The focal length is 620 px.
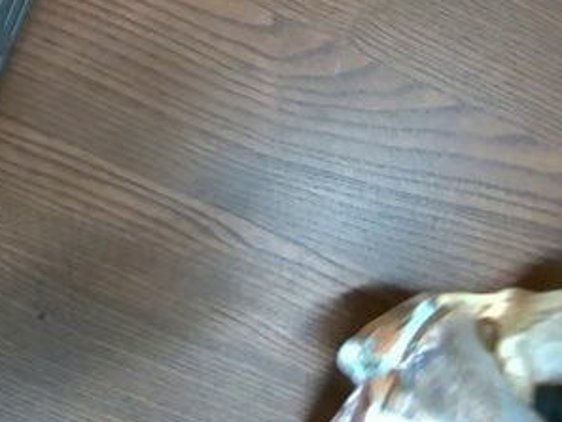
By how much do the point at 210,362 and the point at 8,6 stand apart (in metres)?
0.225

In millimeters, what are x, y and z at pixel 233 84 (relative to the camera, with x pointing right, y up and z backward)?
(-29, 77, -369)

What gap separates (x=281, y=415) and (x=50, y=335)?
144 millimetres

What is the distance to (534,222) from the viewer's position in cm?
39.7

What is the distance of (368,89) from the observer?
38.1 cm

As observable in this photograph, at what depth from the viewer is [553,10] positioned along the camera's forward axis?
1.306ft

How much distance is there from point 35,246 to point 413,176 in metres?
0.231

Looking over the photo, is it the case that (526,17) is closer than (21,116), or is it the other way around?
(21,116)

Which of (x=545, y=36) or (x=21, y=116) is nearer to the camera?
(x=21, y=116)

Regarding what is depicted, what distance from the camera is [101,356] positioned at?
0.360m

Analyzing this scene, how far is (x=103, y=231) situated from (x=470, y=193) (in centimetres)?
22.7

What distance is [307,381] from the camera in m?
0.377

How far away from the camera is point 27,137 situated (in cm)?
35.3

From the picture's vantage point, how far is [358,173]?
1.248 feet

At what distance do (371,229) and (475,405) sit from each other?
0.379ft

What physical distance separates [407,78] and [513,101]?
0.072 metres

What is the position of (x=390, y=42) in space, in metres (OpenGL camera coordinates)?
(0.069, 0.106, -0.383)

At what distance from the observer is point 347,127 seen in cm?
37.9

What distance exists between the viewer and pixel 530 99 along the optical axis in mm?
396

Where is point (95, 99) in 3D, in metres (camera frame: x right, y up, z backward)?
(-0.109, 0.066, -0.358)

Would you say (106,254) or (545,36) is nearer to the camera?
(106,254)
